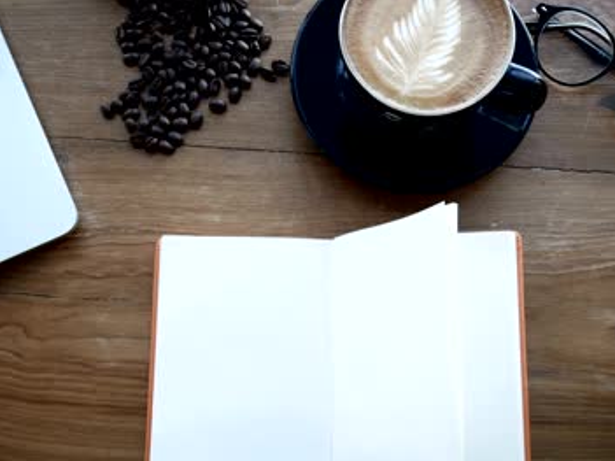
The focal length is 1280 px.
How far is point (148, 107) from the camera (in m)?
0.779
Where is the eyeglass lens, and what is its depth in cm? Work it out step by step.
Location: (573, 48)
Opposite edges: (538, 37), (612, 58)
Apparent size = sqrt((612 - 538)^2 + (58 - 37)^2) = 77 px
Real size: about 4.7 cm
Depth = focal length * real size / apparent size = 1280 * 4.7 / 77 = 78.1 cm
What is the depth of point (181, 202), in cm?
77.2
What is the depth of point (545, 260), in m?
0.766
